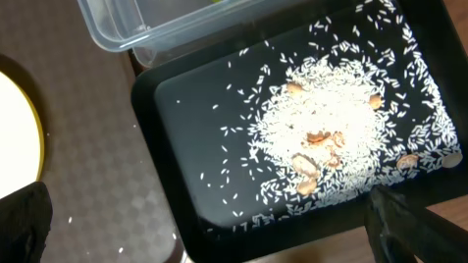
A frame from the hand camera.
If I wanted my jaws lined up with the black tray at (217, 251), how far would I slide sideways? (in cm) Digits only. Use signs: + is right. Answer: 1
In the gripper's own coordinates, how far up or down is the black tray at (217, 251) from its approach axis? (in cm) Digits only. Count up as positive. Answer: -19
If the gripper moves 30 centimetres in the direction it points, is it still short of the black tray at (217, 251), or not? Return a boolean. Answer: false
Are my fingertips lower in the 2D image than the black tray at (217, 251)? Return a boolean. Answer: false
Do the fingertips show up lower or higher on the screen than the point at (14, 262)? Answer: higher
